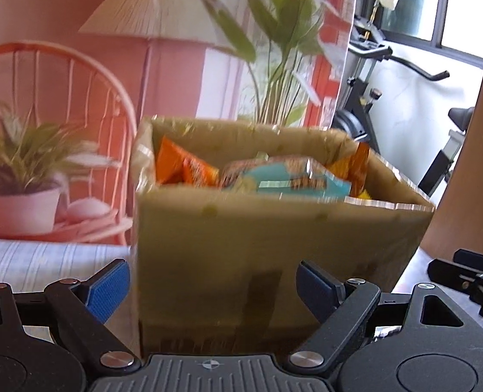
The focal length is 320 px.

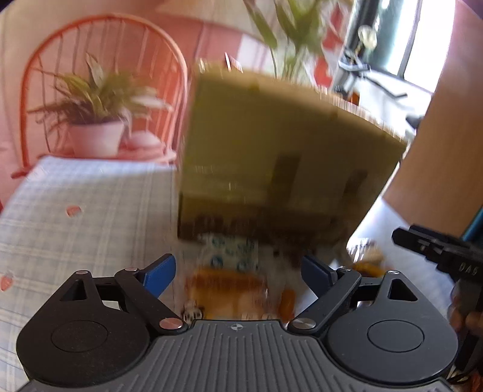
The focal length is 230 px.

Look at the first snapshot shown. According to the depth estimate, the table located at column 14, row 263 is 37.9cm from the camera.
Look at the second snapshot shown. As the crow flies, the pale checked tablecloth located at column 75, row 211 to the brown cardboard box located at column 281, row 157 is 30.3cm.
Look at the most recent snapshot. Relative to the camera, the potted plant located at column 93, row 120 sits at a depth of 39.8cm.
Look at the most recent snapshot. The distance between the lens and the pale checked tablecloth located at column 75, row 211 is 28.0cm.
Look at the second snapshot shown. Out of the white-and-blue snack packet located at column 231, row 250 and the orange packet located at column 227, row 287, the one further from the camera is the white-and-blue snack packet.
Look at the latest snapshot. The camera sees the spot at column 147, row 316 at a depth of 6.1cm.
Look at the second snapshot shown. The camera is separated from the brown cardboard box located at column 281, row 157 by 23.0cm.
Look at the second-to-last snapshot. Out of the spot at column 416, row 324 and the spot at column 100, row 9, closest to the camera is the spot at column 416, row 324.
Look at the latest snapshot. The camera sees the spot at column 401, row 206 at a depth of 55.6cm.
